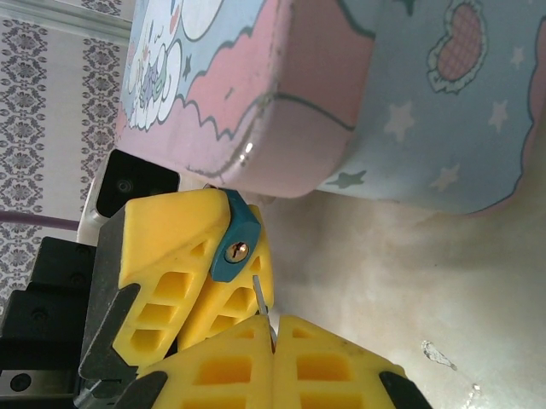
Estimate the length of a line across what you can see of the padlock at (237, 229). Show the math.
Real span ≈ 2.8 cm
Endpoints: (231, 280), (242, 198)
Apparent span = √((242 - 231)² + (280 - 198)²) = 83 px
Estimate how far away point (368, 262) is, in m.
0.141
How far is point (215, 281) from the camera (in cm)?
11.4
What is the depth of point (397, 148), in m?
0.064
